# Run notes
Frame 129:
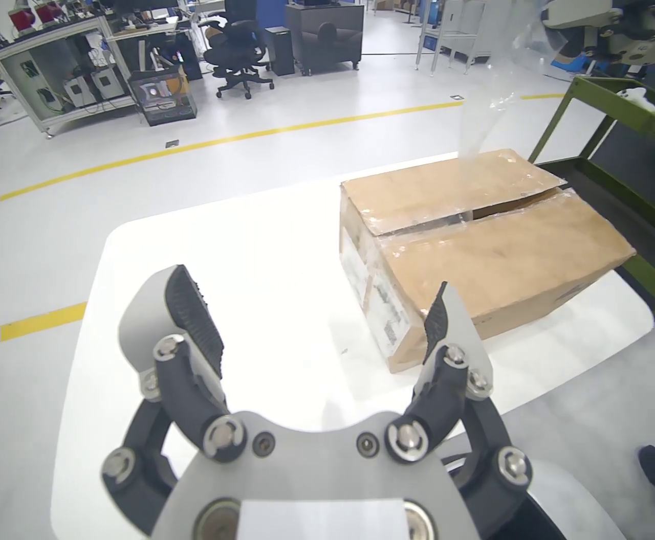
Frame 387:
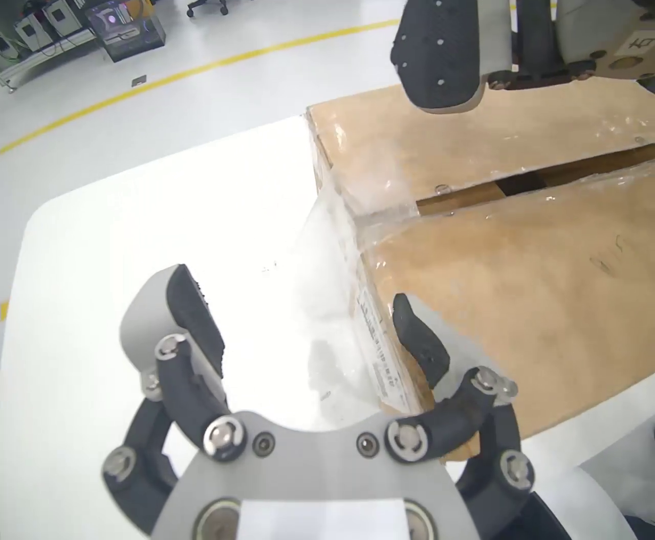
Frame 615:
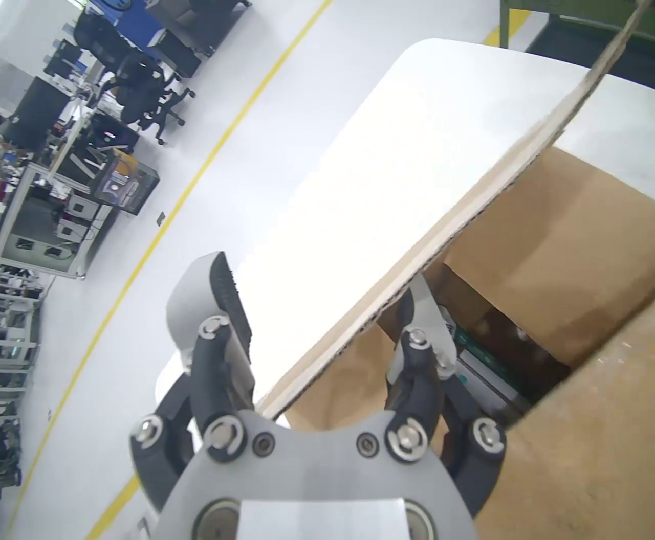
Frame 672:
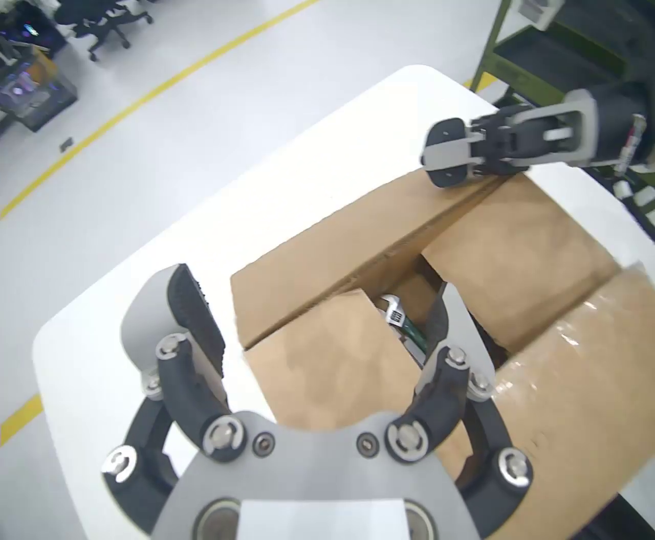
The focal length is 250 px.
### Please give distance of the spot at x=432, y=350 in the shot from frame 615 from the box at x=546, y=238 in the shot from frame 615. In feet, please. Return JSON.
{"value_ft": 0.5}

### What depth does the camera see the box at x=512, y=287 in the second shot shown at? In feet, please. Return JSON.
{"value_ft": 0.4}

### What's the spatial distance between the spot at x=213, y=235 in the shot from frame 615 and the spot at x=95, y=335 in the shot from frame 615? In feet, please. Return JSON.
{"value_ft": 5.9}

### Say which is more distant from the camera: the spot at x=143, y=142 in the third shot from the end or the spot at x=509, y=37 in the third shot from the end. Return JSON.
{"value": "spot at x=143, y=142 in the third shot from the end"}

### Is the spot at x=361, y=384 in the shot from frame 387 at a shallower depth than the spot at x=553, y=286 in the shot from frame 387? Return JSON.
{"value": false}

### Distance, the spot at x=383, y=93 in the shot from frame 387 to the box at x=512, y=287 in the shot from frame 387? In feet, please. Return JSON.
{"value_ft": 0.6}

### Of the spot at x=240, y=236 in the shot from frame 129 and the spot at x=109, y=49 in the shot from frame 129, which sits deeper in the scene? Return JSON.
{"value": "spot at x=109, y=49 in the shot from frame 129"}

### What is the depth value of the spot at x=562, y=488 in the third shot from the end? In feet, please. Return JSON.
{"value_ft": 0.6}

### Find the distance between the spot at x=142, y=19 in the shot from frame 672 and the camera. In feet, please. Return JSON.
{"value_ft": 7.0}

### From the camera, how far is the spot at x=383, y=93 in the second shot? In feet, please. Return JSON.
{"value_ft": 0.6}

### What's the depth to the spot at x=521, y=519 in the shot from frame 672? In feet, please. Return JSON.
{"value_ft": 0.5}

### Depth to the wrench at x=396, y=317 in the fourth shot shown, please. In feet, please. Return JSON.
{"value_ft": 1.1}

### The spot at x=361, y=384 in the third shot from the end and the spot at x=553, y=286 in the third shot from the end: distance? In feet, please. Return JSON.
{"value_ft": 0.6}

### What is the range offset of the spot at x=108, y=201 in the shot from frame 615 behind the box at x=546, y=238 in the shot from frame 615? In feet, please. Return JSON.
{"value_ft": 7.1}

